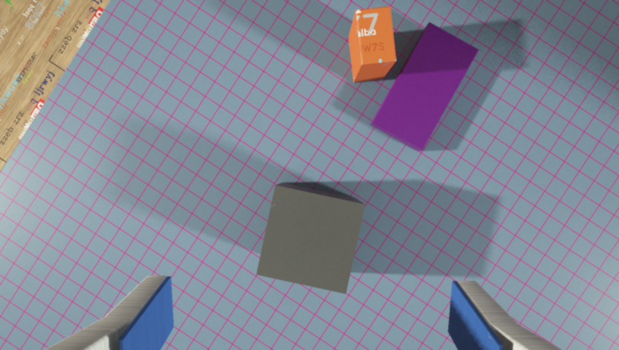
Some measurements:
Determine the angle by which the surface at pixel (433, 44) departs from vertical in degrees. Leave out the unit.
90
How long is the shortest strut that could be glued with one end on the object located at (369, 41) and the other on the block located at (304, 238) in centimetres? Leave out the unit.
9
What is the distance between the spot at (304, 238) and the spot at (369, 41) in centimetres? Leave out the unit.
13
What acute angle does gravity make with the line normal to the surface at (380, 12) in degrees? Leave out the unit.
0
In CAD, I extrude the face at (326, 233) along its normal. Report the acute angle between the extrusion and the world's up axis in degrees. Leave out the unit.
0
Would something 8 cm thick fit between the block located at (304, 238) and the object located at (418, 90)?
No.
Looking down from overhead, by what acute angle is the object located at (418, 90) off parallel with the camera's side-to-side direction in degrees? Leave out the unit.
61
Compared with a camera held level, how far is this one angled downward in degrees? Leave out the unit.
89
